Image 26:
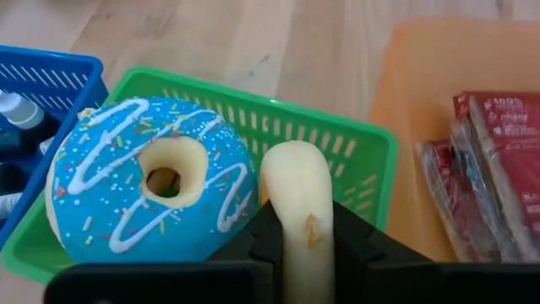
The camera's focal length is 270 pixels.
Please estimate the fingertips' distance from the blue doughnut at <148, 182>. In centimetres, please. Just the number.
6.1
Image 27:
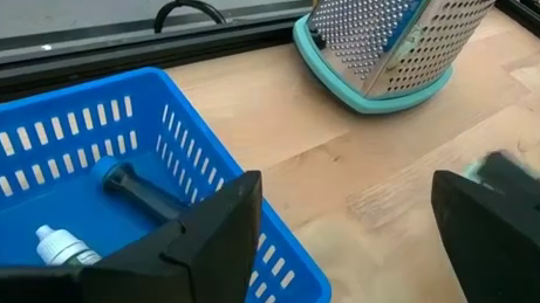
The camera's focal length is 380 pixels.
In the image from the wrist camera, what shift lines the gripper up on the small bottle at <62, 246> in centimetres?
left by 12.4, down by 5.8
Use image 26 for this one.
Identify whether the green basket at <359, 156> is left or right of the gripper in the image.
right
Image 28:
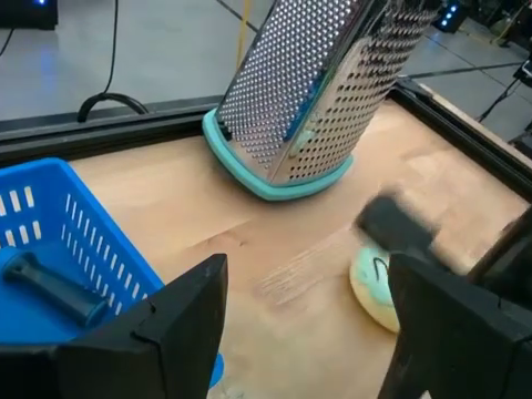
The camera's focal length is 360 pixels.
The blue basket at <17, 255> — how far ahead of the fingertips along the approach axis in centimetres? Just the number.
8.0
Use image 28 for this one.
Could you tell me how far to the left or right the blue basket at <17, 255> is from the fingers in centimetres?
left by 15.4
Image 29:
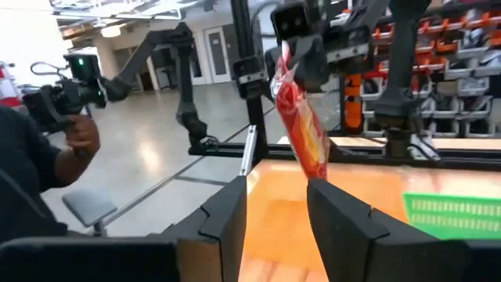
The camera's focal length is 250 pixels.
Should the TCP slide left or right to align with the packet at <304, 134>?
right
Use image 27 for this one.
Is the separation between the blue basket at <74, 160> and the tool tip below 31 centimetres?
Yes.
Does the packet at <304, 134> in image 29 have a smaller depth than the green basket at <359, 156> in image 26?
No.
